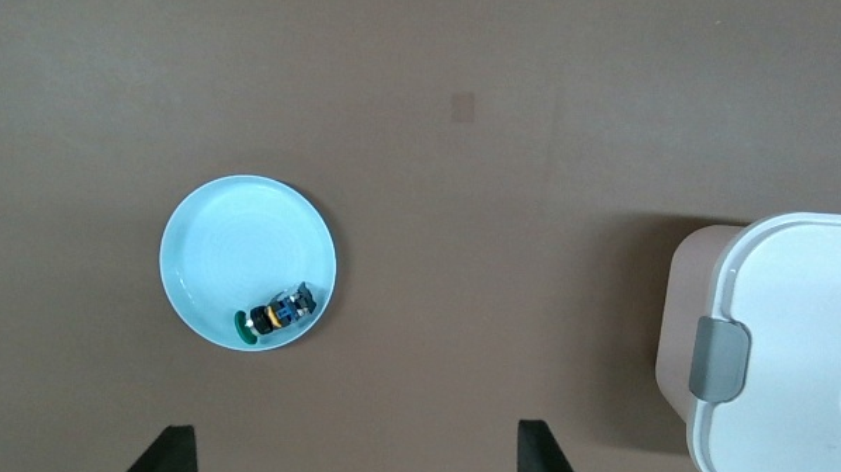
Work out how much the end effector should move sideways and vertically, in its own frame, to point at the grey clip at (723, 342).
261 mm right / 47 mm down.
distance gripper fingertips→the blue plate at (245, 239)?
440 mm.
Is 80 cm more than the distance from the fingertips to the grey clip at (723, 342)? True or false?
True.
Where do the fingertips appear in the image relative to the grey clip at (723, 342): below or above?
Below.
